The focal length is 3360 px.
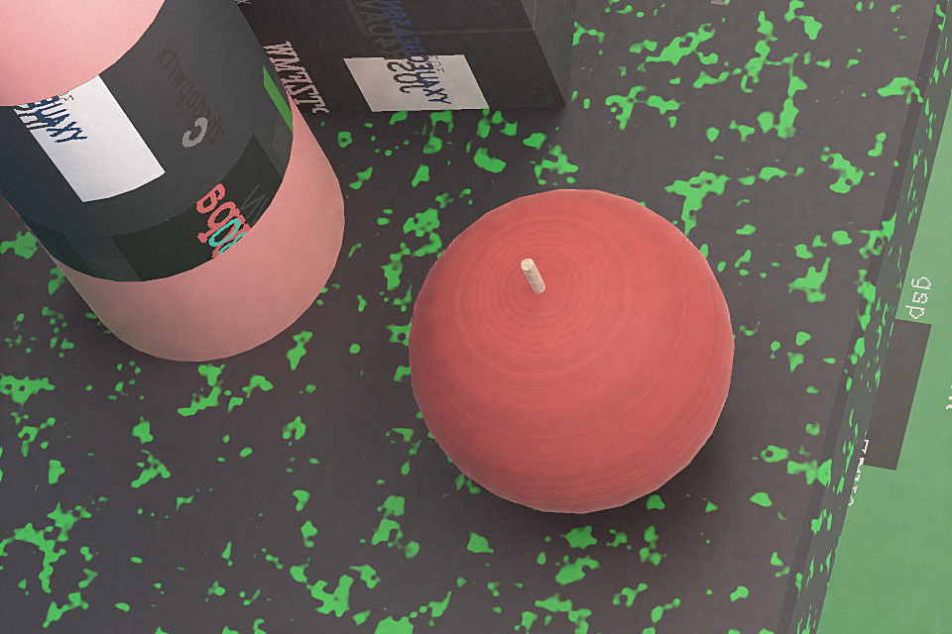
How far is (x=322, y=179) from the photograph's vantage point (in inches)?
27.66

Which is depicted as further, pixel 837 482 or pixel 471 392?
pixel 837 482

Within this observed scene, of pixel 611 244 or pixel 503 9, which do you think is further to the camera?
pixel 503 9

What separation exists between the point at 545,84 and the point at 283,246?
67mm

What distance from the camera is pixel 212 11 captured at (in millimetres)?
633

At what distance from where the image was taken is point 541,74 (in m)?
0.70

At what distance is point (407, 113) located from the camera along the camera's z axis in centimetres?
72.5

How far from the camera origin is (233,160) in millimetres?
657

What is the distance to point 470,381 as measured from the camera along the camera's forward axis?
635 mm

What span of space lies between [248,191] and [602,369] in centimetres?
8.6

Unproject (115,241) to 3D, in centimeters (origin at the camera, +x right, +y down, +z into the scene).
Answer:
(-7.1, -1.5, 65.9)

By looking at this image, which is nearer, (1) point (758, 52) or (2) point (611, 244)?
(2) point (611, 244)

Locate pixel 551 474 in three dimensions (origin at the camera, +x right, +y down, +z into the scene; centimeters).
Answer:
(1.4, 3.0, 63.8)

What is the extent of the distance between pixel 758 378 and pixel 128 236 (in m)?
0.13

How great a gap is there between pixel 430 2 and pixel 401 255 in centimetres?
6.0

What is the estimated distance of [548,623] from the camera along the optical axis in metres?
0.67

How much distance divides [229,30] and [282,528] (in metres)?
0.11

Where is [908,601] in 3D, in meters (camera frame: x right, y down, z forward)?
(0.174, 0.114, 1.346)

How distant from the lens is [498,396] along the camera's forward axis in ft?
2.08

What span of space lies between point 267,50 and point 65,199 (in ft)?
0.26

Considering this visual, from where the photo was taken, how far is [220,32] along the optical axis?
63.8 cm
